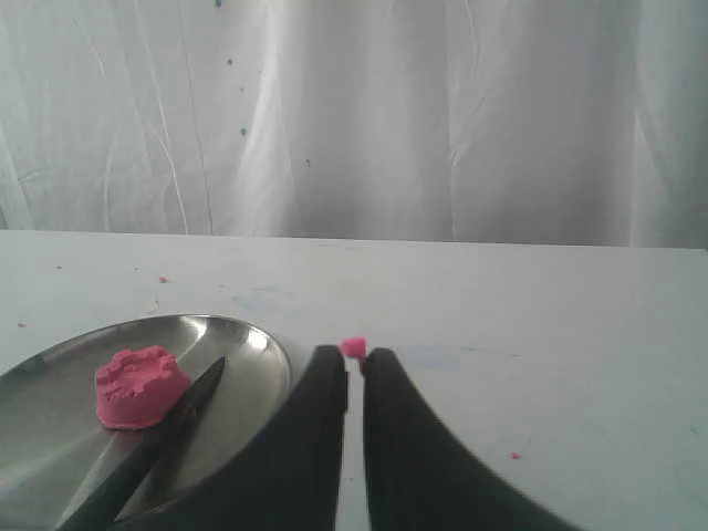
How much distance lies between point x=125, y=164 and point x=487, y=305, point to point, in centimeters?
65.8
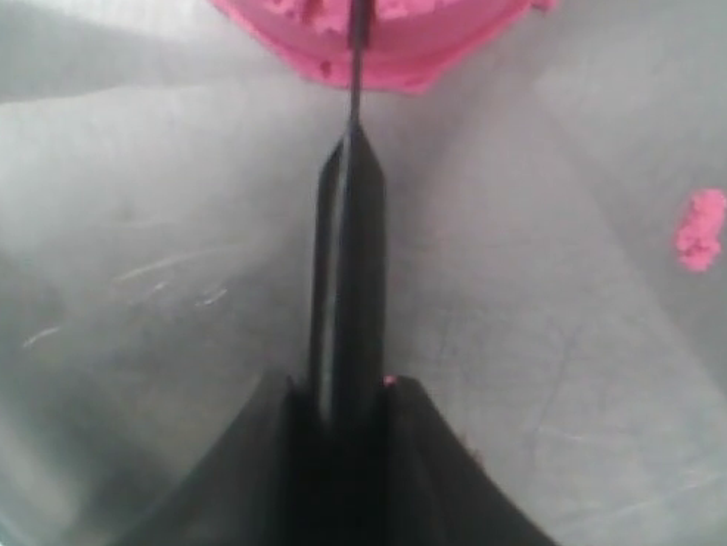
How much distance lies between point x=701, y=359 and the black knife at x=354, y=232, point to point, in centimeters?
7.3
